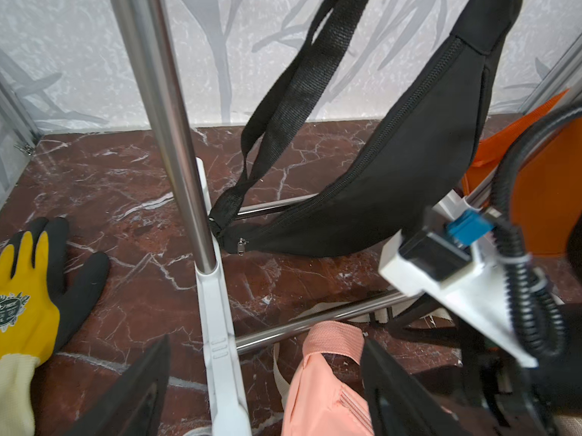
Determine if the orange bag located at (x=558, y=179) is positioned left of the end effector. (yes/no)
no
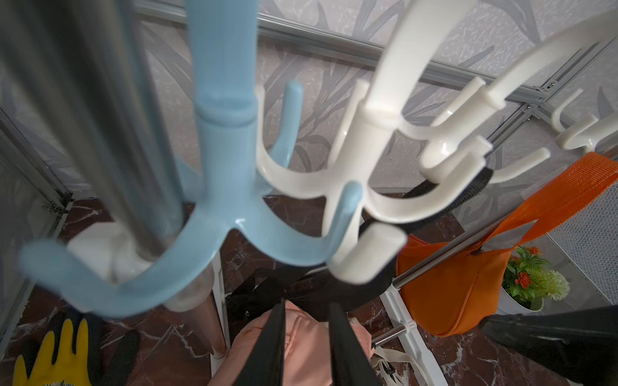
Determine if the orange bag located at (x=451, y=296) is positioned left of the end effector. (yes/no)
no
